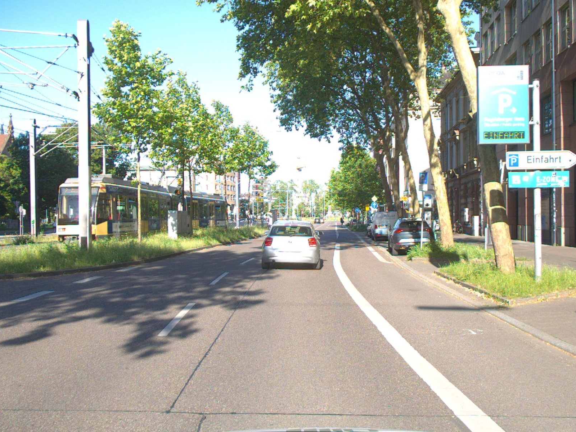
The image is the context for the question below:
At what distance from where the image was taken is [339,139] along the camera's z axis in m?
51.3

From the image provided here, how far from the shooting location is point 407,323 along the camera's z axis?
8.57 m

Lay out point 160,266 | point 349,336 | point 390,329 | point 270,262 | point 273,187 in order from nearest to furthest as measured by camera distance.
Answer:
1. point 349,336
2. point 390,329
3. point 270,262
4. point 160,266
5. point 273,187

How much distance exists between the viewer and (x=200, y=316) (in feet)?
29.1

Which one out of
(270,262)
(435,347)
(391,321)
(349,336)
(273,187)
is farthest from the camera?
(273,187)

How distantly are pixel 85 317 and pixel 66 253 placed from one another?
9100 mm

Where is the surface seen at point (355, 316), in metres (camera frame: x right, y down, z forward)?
(1.06, 1.50, 9.08)

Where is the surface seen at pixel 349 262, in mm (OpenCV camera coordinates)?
(2154, 1554, 20484)

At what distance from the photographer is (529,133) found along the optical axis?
106ft

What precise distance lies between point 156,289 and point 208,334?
499cm

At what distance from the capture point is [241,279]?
14210mm

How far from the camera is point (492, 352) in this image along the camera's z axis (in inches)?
263

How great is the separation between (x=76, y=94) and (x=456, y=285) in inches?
530

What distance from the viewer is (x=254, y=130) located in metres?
50.1

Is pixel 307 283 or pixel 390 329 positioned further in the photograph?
pixel 307 283

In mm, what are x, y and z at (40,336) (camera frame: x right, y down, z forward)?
(-3092, 1437, 7360)

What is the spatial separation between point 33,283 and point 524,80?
94.1 ft

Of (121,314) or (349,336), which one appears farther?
(121,314)

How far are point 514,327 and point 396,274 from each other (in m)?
7.83

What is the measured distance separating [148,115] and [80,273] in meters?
7.90

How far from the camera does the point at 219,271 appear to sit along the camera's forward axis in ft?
53.1

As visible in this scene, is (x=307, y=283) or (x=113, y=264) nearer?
(x=307, y=283)

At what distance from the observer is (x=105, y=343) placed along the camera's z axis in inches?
275
